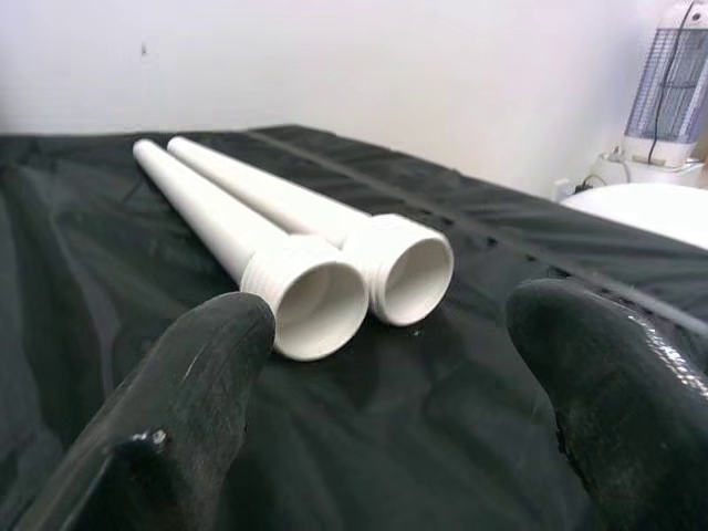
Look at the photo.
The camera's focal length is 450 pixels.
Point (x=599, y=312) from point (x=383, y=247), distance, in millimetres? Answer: about 135 millimetres
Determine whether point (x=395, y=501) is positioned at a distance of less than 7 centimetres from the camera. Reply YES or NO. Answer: NO
